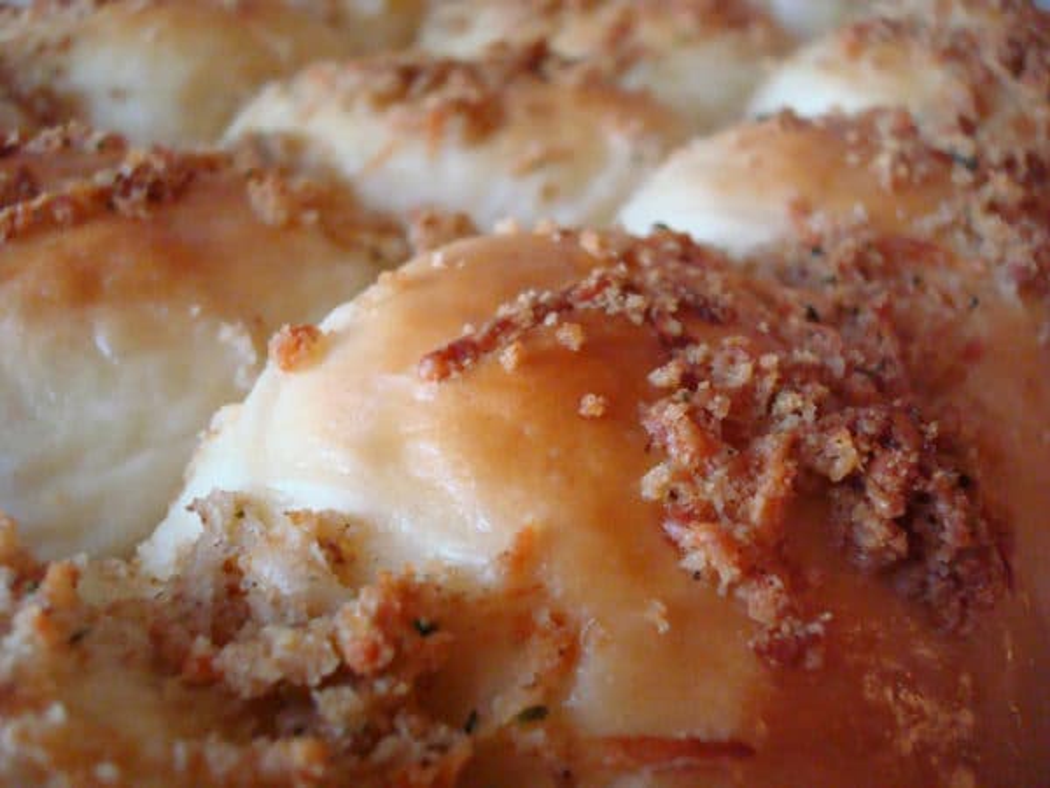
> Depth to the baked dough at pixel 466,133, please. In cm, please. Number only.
21.3
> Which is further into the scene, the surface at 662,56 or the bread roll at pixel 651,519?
surface at 662,56
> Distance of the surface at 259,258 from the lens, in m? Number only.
0.186
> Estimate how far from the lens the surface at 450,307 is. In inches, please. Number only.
6.4
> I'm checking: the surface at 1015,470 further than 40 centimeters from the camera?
No
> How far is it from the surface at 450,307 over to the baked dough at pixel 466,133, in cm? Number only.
5.6
